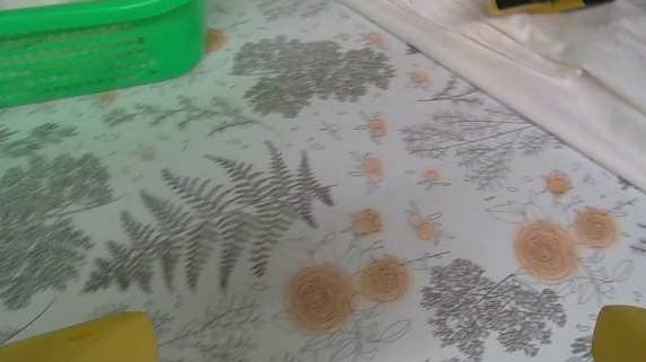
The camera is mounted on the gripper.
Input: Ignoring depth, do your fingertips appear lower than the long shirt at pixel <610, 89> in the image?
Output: Yes.
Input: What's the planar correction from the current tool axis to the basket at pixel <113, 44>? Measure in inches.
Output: Left: 6.6 in and up: 0.8 in.
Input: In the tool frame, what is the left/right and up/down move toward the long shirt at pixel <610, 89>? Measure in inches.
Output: Right: 7.9 in and down: 1.1 in.
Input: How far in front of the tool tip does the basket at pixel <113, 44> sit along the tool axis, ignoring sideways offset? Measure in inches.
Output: 8.8 in.
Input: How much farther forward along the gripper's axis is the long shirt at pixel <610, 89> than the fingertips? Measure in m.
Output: 0.286 m.
